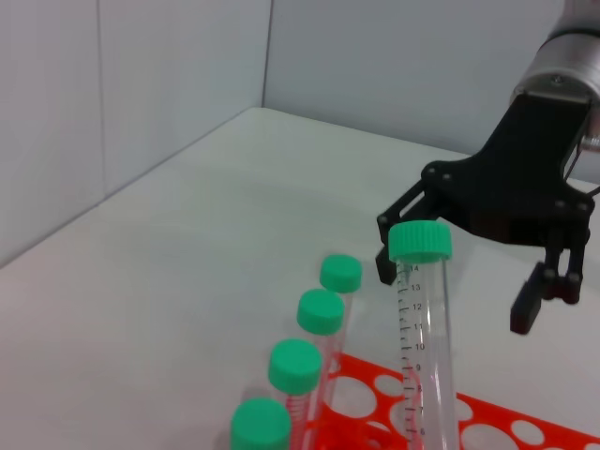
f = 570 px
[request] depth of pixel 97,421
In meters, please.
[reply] 0.32m.
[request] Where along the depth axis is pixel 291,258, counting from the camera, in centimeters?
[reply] 50cm.
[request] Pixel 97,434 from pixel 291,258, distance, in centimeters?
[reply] 23cm.
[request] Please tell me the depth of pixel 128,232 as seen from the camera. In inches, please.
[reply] 20in.
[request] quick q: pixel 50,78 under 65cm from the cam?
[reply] Yes.
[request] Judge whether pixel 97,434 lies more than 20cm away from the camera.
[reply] Yes.
